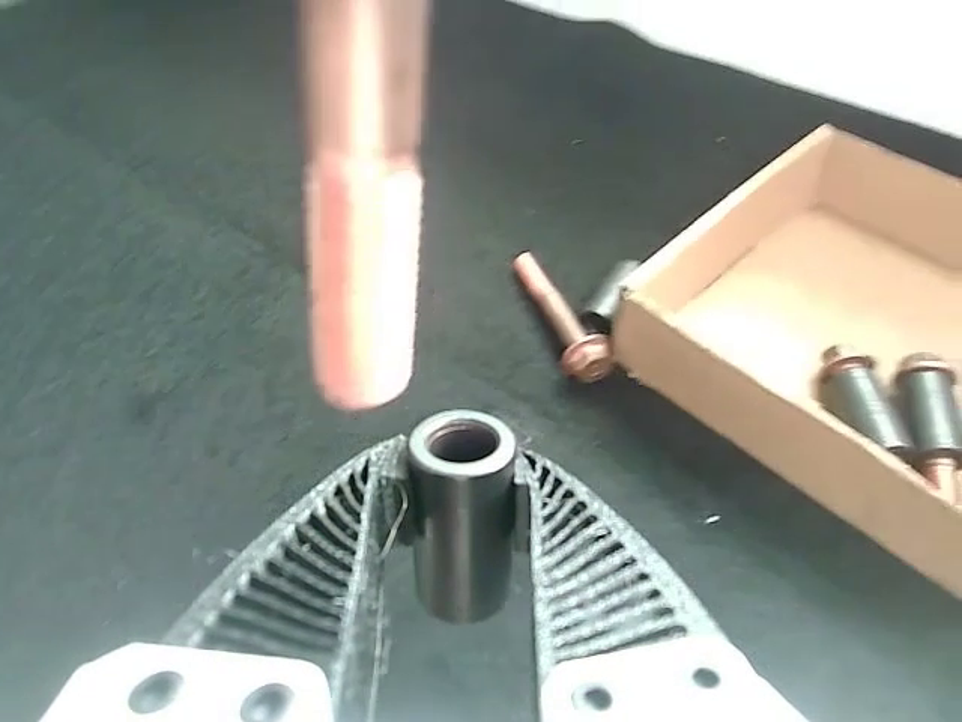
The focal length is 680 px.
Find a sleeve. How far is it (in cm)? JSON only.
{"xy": [459, 530], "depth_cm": 12.1}
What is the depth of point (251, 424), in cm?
27.5
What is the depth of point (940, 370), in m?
0.261
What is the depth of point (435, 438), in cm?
12.5
